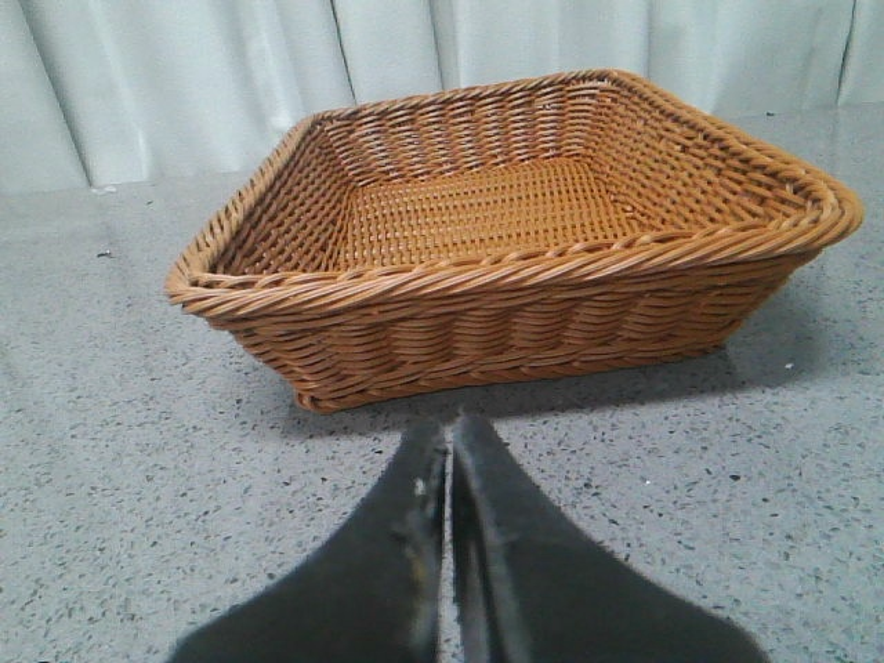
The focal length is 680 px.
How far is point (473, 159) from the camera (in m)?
0.51
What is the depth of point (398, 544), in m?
0.07
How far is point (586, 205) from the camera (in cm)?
41.6
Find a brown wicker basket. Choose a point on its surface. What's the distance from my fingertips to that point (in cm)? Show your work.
Where the fingertips would meet: at (440, 497), depth: about 11.6 cm
Brown wicker basket: at (567, 224), depth: about 38.8 cm
Ahead = object depth - fingertip depth = 38.8 - 11.6 = 27.2 cm
Right of the fingertips: about 7.1 cm
Down from the fingertips: about -7.8 cm
Distance = sqrt(ahead^2 + right^2 + down^2) = sqrt(27.2^2 + 7.1^2 + (-7.8)^2) = 29.2 cm
